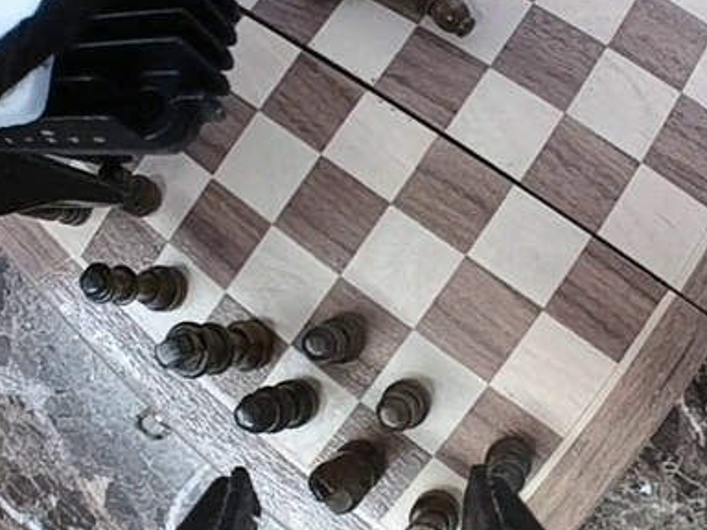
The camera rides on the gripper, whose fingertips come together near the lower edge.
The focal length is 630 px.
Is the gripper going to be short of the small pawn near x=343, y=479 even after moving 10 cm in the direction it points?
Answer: no
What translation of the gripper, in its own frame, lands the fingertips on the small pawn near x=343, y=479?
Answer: left: 0.4 cm, down: 5.8 cm and forward: 5.1 cm
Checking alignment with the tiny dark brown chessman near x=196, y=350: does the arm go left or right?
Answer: left
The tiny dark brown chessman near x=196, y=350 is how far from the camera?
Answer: about 16.5 cm
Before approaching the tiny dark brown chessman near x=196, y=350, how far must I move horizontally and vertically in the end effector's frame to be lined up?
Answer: left: 4.4 cm and down: 2.5 cm
